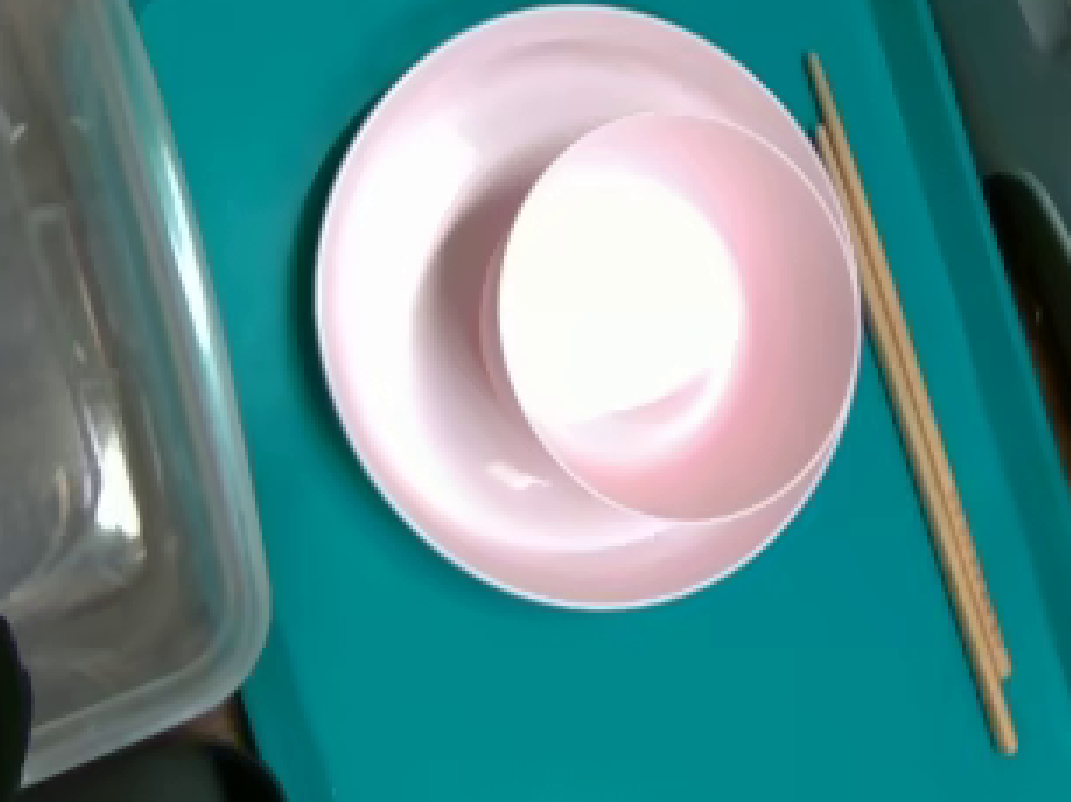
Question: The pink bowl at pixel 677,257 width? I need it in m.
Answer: Something like 0.114 meters.

